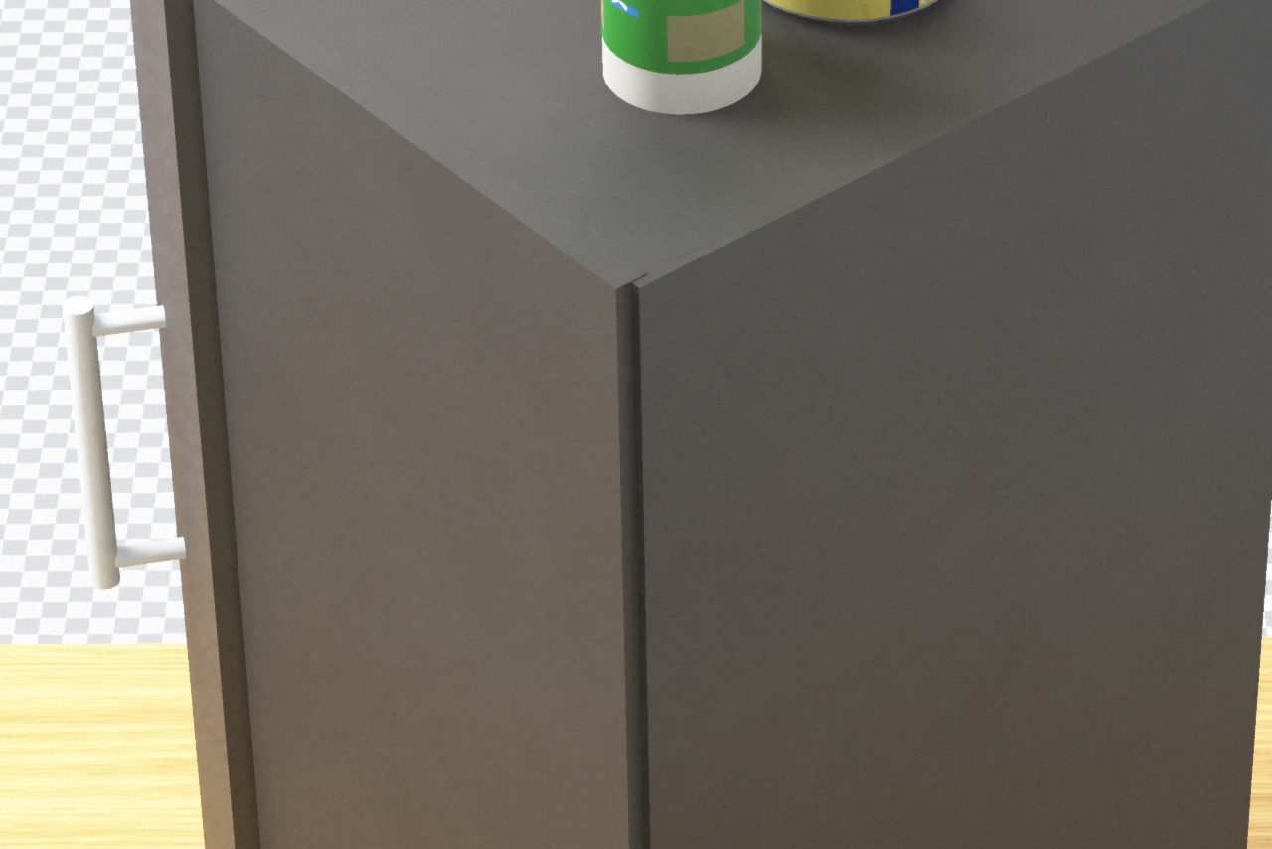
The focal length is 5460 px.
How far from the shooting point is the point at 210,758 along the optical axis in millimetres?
2030

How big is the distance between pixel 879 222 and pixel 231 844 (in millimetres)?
444

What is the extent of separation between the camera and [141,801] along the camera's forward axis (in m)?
2.215

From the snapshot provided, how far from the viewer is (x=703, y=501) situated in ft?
5.475

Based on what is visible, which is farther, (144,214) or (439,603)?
(144,214)

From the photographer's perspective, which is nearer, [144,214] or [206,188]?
[206,188]

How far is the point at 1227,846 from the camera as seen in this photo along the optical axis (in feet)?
6.445

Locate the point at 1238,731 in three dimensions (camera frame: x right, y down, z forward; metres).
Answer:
(0.213, 0.109, 1.932)

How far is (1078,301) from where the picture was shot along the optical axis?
68.72 inches

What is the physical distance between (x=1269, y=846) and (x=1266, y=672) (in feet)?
0.350

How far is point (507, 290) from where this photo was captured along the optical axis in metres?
1.650

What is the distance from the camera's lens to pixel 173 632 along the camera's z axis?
3.425 meters

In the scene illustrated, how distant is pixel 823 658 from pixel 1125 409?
0.135 meters

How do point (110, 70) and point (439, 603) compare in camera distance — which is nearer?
point (439, 603)

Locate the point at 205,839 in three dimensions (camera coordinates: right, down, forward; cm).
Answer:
(-16.8, 16.2, 213.0)

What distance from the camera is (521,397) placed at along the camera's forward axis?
5.481 ft

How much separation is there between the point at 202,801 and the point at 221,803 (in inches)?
4.43

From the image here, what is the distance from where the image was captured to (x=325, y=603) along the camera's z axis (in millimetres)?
1836

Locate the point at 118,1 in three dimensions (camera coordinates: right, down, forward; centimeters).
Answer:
(-37.8, -30.9, 398.9)

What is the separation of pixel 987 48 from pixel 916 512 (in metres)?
0.154

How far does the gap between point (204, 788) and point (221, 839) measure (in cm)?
6.2
